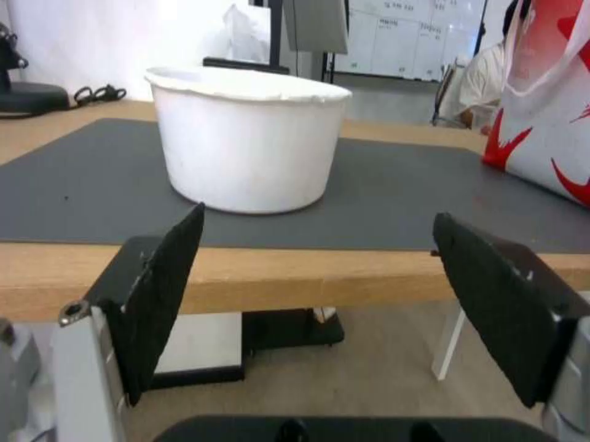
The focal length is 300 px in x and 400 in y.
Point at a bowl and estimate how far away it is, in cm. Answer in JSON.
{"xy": [246, 138], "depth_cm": 26.6}
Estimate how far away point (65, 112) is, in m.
0.578
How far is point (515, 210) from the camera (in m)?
0.397
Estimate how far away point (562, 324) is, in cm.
6.9
